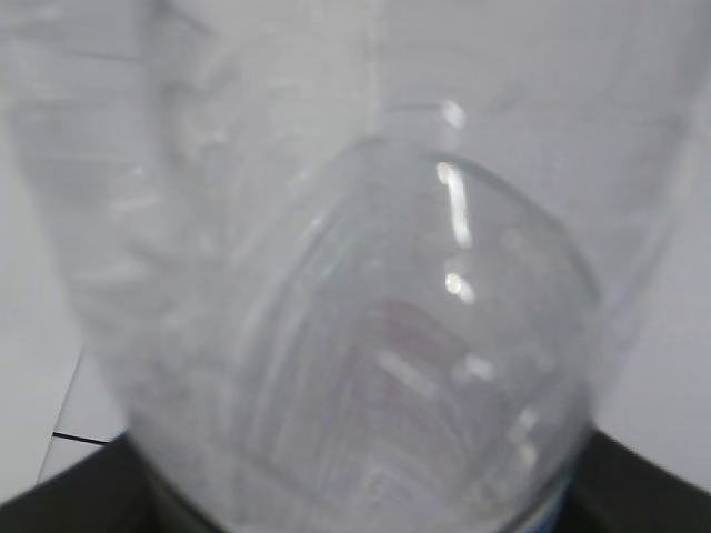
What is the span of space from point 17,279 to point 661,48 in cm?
55.8

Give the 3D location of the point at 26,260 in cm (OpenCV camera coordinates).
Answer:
(-28.7, 1.3, 47.5)

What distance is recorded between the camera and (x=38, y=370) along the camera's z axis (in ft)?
1.649

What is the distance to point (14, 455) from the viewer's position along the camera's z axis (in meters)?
0.482

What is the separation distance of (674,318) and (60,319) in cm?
52.4

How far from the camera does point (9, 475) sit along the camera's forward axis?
477 mm

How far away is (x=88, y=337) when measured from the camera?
0.562 m

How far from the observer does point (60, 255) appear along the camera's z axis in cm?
51.9

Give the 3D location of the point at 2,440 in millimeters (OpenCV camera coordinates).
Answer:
(-302, 166, 466)

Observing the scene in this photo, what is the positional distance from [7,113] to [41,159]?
0.044 meters

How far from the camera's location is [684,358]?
36.9cm

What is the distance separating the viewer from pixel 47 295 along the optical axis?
506 mm

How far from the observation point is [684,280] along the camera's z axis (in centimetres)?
38.5

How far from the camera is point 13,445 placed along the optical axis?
1.572 feet

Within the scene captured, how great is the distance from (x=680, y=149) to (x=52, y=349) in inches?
22.27

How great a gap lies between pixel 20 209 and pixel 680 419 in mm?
527

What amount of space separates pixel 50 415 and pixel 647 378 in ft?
1.695

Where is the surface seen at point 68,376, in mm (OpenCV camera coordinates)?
(-286, 130, 543)
